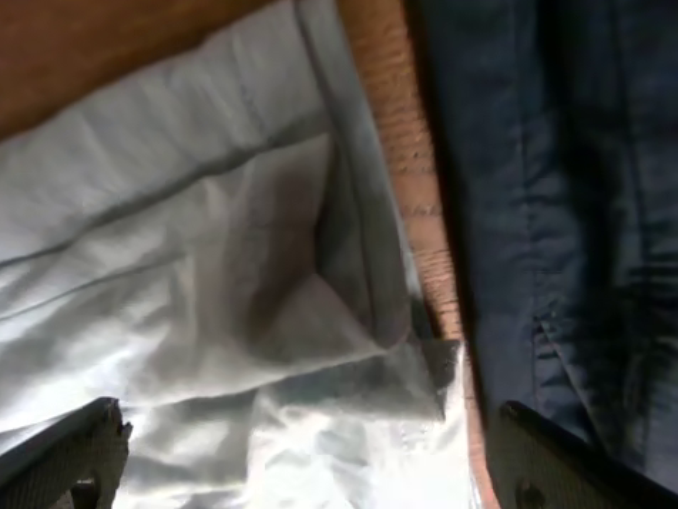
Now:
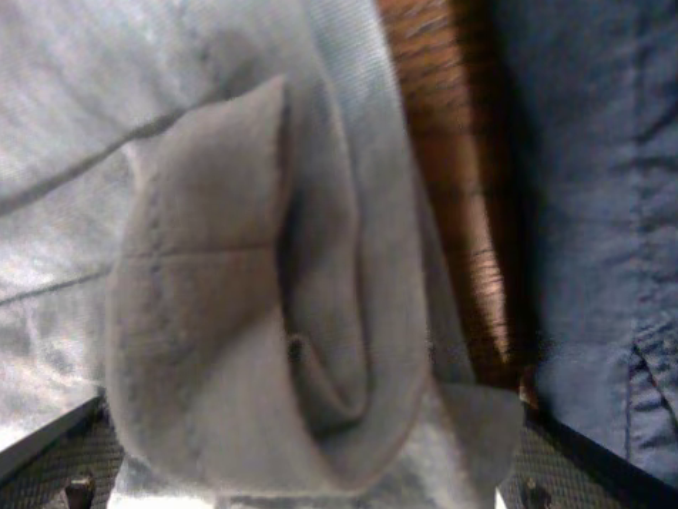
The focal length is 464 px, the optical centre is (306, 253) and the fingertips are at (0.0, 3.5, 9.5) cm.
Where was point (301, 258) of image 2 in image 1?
[326, 245]
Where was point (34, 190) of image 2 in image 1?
[138, 204]
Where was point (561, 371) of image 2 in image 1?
[488, 332]
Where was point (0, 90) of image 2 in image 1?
[130, 144]
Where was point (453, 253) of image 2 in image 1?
[415, 251]
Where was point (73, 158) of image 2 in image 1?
[165, 185]
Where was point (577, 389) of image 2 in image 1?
[499, 345]
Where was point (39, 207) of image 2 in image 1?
[141, 215]
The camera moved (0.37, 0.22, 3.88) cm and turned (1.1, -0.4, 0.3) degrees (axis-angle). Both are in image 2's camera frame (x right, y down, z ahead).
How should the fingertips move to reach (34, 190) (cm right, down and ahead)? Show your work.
Same point in image 1: (138, 204)
Lens distortion: small
With the camera's turn undone = (138, 204) rotated by (-1.1, 0.4, -0.3) degrees = (142, 214)
Disparity in x = 142 - 34 = 108 px
Pixels from centre = 142 - 306 = -164 px
Depth = (focal length * move right - pixels from centre * move ahead) / disparity = (464 * 0.37 - (-164) * 3.88) / 108 = (171.68 - (-636.32)) / 108 = 808 / 108 = 7.5 cm
Right of the camera = (x - centre x) * depth / focal length = (34 - 306) * 7.5 / 464 = -4.4 cm
Down from the camera = (y - centre y) * depth / focal length = (190 - 253) * 7.5 / 464 = -1.0 cm
From the fingertips = (right, down, depth) - fingertips = (-4.4, -1.0, 7.5) - (0.0, 3.5, 9.5) = (-4.4, -4.5, -2.0) cm
Between the fingers? no
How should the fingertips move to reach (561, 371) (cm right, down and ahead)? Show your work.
Same point in image 1: (488, 332)
Lens distortion: small
With the camera's turn undone = (488, 332) rotated by (-1.1, 0.4, -0.3) degrees = (493, 340)
Disparity in x = 493 - 561 = -68 px
Pixels from centre = 493 - 306 = 187 px
Depth = (focal length * move right - pixels from centre * move ahead) / disparity = (464 * 0.37 - 187 * 3.88) / (-68) = (171.68 - 725.56) / (-68) = -553.88 / (-68) = 8.1 cm
Right of the camera = (x - centre x) * depth / focal length = (561 - 306) * 8.1 / 464 = 4.5 cm
Down from the camera = (y - centre y) * depth / focal length = (371 - 253) * 8.1 / 464 = 2.1 cm
From the fingertips = (right, down, depth) - fingertips = (4.5, 2.1, 8.1) - (0.0, 3.5, 9.5) = (4.5, -1.4, -1.4) cm
Between the fingers? no
